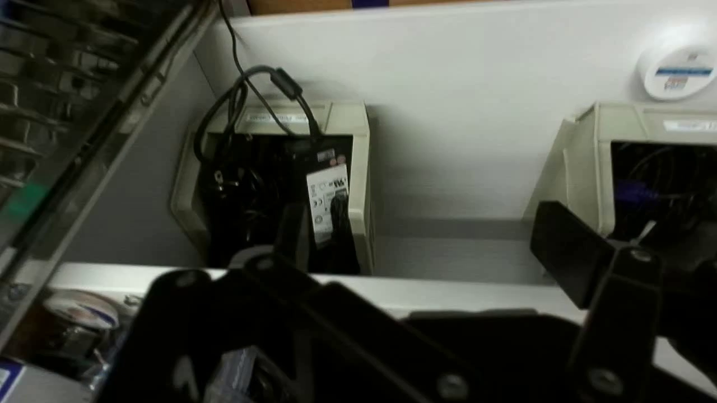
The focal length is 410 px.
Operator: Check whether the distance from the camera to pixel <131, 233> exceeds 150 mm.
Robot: yes
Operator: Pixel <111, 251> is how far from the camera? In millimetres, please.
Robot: 345 mm
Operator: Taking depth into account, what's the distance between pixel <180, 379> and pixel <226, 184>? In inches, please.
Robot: 15.8 in
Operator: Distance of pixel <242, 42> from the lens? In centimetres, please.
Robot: 46.7 cm
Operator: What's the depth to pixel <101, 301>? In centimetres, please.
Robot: 27.6 cm
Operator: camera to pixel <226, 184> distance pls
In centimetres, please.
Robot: 45.6 cm
